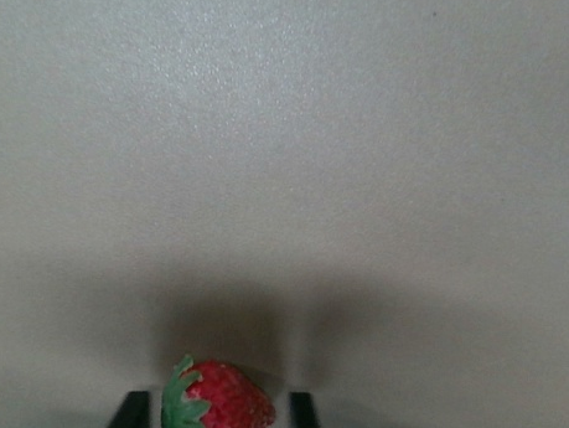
Operator: Depth estimate for the surface at [360, 184], please.
Robot: 16.0cm
Operator: Tell me how far into the scene the surface at [531, 423] sits, measured from the camera.
Robot: 17.0cm
Operator: Taking depth into account, what's the distance between the surface at [241, 168] and the surface at [531, 423]?
Robot: 13.4cm
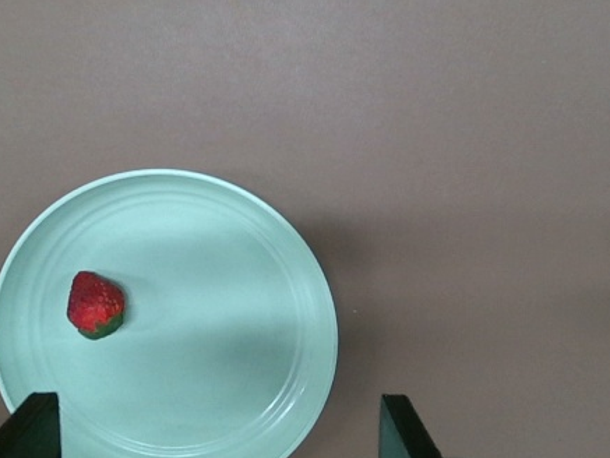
Operator: Depth estimate for the surface at [323, 4], please.
Robot: 30.4cm
Operator: Tell me how far into the scene the surface at [517, 345] sits, measured from the camera.
Robot: 34.6cm
Operator: Taking depth into account, what's the distance between the surface at [568, 335] and the surface at [517, 345]?
Robot: 3.2cm
